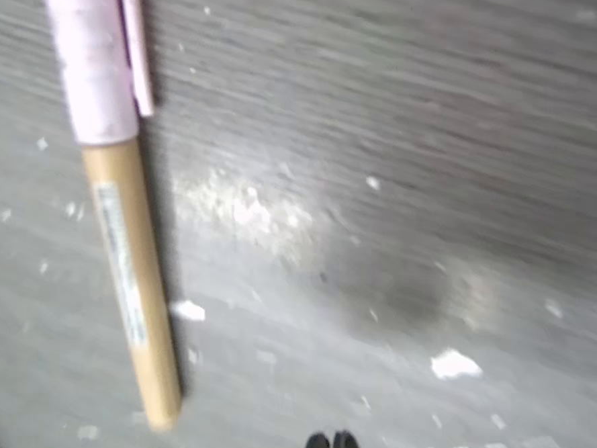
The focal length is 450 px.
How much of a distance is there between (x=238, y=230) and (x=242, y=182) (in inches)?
0.50

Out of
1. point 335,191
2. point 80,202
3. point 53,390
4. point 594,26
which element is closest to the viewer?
point 594,26

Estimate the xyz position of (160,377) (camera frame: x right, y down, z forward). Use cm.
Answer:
(-3.9, 4.1, 13.7)

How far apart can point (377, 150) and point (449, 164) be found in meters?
0.016

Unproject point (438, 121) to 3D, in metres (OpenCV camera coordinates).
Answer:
(0.030, -0.021, 0.094)

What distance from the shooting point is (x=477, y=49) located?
86 mm

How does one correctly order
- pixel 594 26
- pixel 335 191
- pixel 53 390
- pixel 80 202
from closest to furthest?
pixel 594 26 → pixel 335 191 → pixel 80 202 → pixel 53 390

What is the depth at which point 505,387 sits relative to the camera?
114 mm

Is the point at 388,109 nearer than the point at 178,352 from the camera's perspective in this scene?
Yes

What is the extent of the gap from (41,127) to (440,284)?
0.108 meters

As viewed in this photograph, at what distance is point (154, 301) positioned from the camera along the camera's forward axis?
0.128m

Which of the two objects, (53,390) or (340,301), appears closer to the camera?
(340,301)

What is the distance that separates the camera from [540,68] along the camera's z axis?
84mm

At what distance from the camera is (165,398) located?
14.1 centimetres

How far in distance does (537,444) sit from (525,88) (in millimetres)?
88

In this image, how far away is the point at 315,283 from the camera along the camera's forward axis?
0.387 ft

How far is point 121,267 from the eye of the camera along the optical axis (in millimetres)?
121

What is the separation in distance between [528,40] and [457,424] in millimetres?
94

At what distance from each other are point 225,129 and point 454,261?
0.062 m

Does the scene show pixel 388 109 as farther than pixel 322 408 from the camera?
No

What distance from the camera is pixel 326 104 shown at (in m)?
0.099

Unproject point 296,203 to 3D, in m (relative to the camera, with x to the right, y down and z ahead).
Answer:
(0.000, -0.005, 0.111)

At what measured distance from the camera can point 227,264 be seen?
0.404 ft
